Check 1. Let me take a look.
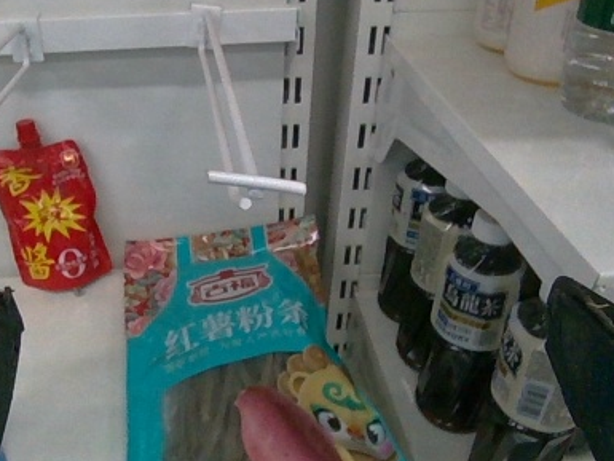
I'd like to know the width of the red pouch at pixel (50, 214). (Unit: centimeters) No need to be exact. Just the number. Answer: 9
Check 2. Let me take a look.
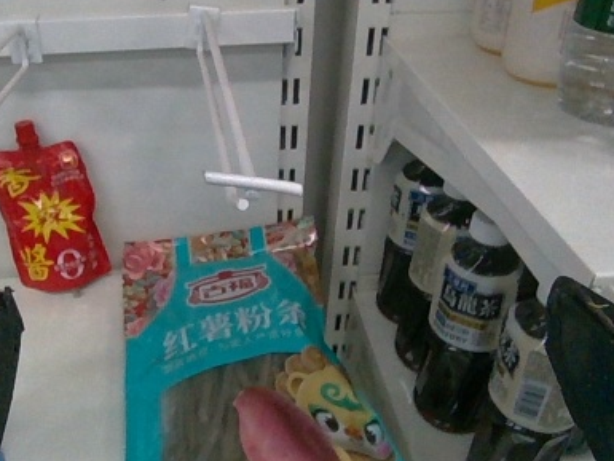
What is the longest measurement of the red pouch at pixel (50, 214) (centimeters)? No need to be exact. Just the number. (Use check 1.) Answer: 17
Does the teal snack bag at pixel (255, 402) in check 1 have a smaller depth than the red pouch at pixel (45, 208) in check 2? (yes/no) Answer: Yes.
